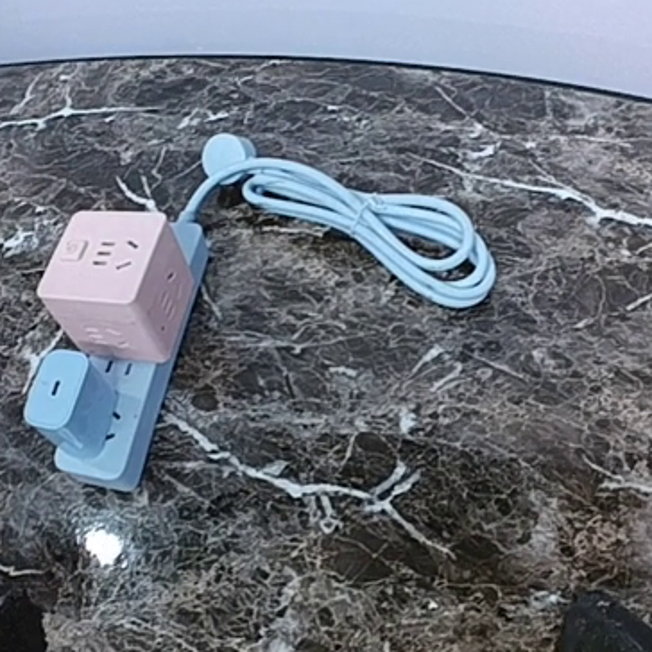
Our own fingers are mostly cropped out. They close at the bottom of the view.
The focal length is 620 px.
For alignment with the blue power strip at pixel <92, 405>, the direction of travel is left.
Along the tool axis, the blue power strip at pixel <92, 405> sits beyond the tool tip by 18.5 centimeters.
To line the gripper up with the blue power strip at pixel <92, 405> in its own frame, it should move 10.6 centimeters to the left and 7.9 centimeters down.
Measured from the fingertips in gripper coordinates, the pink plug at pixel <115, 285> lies 9.2 centimeters to the left, 2.4 centimeters down and 20.8 centimeters forward.
